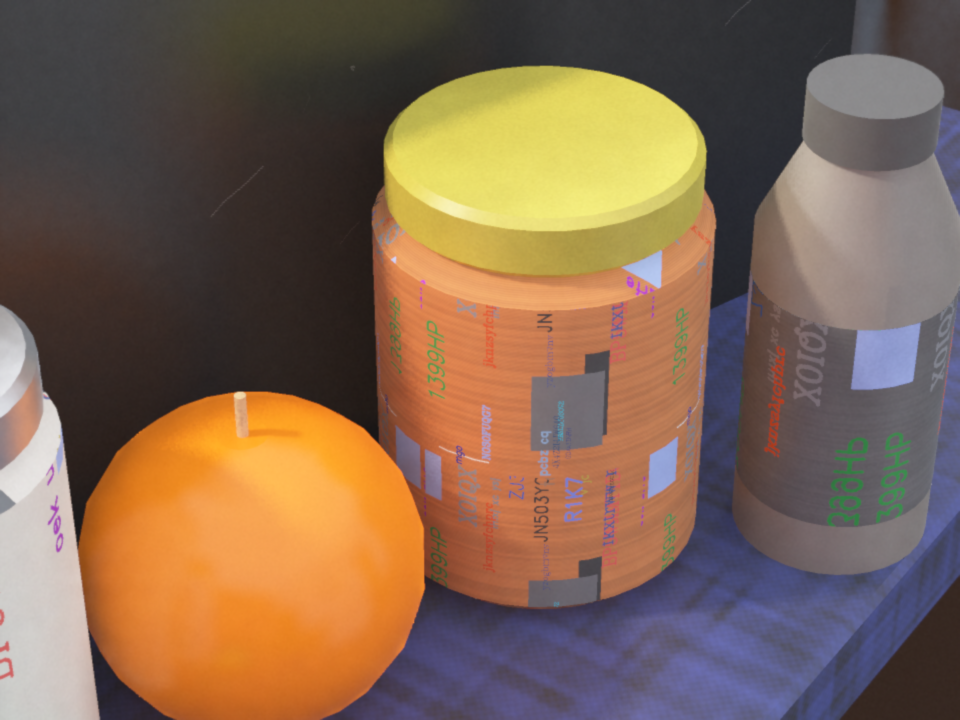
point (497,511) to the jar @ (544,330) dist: 52 mm
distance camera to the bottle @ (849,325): 518 mm
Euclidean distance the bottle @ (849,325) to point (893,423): 31 mm
